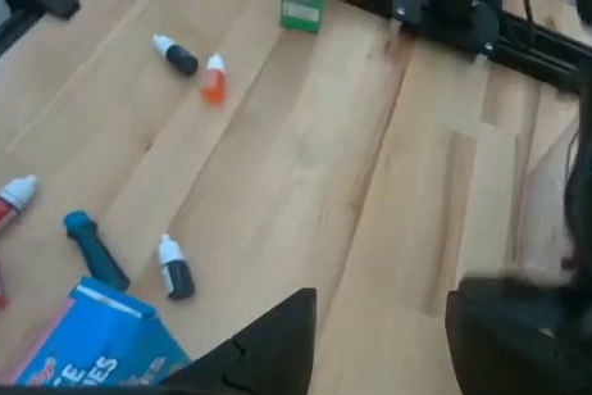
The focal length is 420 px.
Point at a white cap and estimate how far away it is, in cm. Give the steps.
Location: (18, 190)
Opposite edges: (9, 202), (27, 176)
Size in the image = sqrt((27 - 9)^2 + (202 - 176)^2) = 32 px
Actual size: about 2.2 cm
Depth = focal length * actual size / size in the image = 420 * 2.2 / 32 = 28.9 cm
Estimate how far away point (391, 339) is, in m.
0.318
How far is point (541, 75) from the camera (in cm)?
49.3
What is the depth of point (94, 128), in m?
0.340
